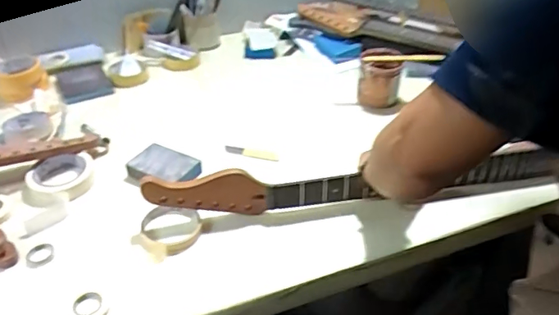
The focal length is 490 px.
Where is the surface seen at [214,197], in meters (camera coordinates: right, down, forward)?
(-0.094, 0.057, 0.705)

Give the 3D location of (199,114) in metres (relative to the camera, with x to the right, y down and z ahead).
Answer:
(-0.214, -0.115, 1.306)

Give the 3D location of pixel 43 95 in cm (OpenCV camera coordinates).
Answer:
(-48.4, -12.7, 100.4)

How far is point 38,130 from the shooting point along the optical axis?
872 millimetres

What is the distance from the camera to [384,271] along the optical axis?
0.69 metres

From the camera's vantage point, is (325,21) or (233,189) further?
(325,21)

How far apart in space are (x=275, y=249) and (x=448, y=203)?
0.27m

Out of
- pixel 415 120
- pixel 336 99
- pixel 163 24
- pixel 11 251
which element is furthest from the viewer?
pixel 163 24

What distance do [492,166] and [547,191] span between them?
3.75 inches

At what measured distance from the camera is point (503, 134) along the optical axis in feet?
1.36

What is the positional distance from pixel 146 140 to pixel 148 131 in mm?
28

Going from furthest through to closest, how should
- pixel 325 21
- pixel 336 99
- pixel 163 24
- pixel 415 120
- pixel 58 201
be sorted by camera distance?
pixel 325 21, pixel 163 24, pixel 336 99, pixel 58 201, pixel 415 120

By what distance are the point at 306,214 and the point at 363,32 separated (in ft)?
2.43

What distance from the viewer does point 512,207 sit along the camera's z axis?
75.1cm

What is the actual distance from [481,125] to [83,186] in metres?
0.59

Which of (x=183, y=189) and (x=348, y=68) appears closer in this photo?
(x=183, y=189)

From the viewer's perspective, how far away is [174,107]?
121.9cm

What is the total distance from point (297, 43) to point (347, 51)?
136 mm

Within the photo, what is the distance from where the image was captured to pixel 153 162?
79.7cm

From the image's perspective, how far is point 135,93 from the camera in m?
1.15

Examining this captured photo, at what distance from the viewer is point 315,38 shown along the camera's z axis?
136.9cm

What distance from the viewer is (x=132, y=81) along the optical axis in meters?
1.05
